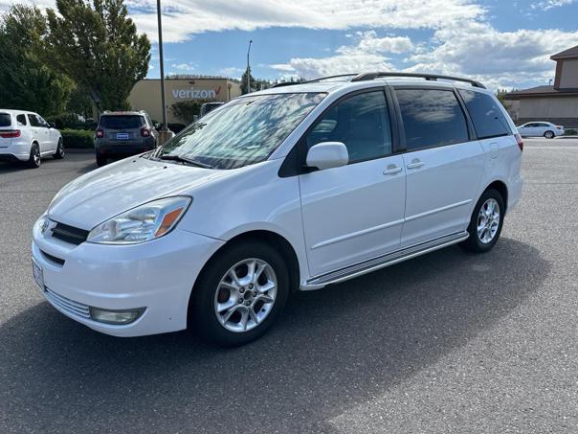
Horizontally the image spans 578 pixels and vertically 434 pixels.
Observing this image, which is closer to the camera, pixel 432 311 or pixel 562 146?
pixel 432 311

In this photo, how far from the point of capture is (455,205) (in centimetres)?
451

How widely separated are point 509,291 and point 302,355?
218 cm

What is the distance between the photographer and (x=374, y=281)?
4428mm

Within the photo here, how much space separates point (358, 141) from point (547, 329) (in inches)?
79.7

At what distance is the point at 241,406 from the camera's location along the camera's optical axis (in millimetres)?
2583

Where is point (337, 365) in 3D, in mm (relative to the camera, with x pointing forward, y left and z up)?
(2987, -314, -963)

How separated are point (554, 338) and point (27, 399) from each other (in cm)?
349

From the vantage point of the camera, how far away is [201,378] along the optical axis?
2838mm

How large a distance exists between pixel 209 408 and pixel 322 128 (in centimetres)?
213

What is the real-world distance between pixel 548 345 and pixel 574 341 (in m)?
0.22

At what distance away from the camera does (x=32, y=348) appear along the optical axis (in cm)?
315

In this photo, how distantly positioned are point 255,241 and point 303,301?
1130mm

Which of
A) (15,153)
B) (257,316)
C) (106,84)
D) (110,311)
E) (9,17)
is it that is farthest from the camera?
(9,17)

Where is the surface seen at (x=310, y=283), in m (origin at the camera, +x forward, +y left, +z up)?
(3.42, -0.16, -0.49)

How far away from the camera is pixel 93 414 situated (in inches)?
98.3

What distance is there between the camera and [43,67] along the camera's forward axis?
24.4 meters

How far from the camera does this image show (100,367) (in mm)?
2956

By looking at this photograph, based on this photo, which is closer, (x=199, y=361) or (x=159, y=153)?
(x=199, y=361)

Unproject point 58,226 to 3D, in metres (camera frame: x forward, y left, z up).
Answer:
(3.09, 1.56, -0.06)

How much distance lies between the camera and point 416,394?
270 centimetres

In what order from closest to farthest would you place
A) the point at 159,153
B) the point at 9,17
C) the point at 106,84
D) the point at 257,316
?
the point at 257,316 → the point at 159,153 → the point at 106,84 → the point at 9,17

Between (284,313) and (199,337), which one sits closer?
(199,337)
